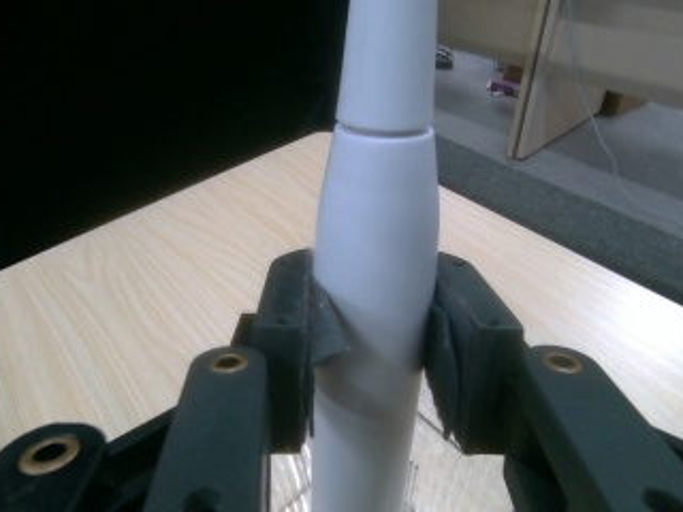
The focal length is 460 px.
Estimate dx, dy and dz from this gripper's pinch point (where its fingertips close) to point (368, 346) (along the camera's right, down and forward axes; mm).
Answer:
(1, 9, -22)

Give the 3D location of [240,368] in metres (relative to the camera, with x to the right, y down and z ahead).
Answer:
(-0.015, 0.017, 0.068)

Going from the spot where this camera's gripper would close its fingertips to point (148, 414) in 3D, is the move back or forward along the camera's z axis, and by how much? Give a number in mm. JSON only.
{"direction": "forward", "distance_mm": 213}

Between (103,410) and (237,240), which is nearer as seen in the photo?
(103,410)

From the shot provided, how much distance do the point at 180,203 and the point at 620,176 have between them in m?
1.79

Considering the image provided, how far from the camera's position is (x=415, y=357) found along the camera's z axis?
0.312ft

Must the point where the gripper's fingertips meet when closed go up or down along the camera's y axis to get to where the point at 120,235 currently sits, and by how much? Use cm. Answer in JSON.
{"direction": "up", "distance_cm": 3.0}

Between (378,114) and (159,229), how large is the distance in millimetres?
462

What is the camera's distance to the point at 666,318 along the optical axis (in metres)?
0.38

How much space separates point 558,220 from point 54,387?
1.71 meters

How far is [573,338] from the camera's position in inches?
14.59

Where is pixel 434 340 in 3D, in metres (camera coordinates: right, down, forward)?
(0.018, 0.017, 0.092)

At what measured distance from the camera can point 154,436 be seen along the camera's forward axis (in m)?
0.07

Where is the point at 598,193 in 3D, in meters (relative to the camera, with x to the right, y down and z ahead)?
(0.933, -0.229, 1.714)

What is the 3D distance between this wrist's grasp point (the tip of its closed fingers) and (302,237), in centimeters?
36.4

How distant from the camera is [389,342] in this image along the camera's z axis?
0.298ft

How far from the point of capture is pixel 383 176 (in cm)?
8.1

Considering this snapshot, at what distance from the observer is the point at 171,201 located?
0.53m

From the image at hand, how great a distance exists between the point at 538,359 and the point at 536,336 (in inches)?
12.94

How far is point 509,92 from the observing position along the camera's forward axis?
7.767ft

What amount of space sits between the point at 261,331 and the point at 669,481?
2.15 inches

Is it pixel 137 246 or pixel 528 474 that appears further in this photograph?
pixel 137 246

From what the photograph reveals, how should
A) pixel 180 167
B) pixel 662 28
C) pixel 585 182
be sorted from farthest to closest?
pixel 585 182
pixel 662 28
pixel 180 167

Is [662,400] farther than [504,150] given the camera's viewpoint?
No

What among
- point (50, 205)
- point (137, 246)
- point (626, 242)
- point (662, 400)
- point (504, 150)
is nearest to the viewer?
point (662, 400)

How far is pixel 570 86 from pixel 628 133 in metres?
0.39

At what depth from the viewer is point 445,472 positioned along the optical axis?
0.29 metres
